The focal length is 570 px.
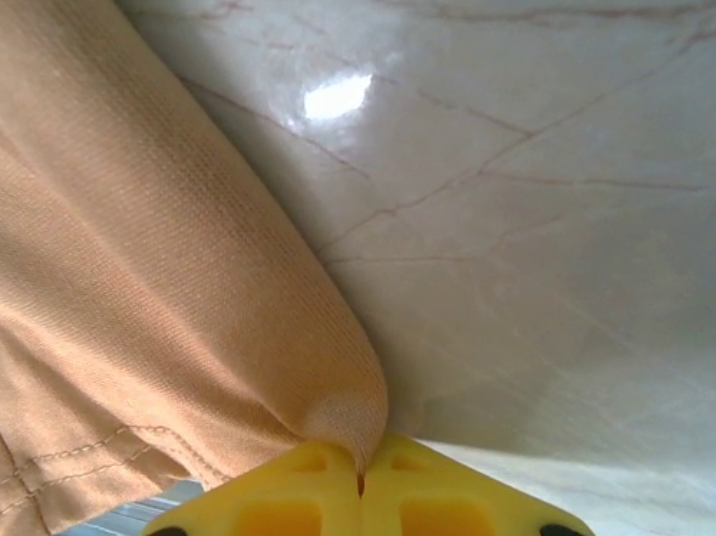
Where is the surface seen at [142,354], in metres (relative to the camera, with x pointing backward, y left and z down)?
(-0.094, 0.036, 0.015)

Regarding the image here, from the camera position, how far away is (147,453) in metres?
0.131

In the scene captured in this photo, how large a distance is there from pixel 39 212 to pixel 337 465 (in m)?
0.058

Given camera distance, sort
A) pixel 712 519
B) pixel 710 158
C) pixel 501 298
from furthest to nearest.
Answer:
1. pixel 712 519
2. pixel 501 298
3. pixel 710 158

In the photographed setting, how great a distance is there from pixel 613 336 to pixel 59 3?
0.066m

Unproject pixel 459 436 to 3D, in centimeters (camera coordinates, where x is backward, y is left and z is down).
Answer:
(-9.3, -1.7, 2.8)

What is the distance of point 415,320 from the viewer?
2.85 inches

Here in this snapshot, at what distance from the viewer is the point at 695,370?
6.3 centimetres

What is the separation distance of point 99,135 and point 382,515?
0.175 ft

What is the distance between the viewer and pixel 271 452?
10.0cm

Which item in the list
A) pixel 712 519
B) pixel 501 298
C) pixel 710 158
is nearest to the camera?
pixel 710 158

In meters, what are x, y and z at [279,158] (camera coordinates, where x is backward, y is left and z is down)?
(-0.058, 0.008, -0.011)

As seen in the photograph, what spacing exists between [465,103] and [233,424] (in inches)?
2.77

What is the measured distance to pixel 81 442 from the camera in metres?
0.137

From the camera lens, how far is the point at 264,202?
0.218 feet

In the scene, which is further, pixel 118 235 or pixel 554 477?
pixel 554 477

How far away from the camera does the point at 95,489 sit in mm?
144

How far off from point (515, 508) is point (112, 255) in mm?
63

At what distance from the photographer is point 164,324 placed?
0.289 ft

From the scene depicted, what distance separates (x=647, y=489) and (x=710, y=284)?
0.048 metres

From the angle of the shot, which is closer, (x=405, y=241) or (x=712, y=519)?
(x=405, y=241)

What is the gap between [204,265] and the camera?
7.1 cm

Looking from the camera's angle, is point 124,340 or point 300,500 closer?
point 300,500
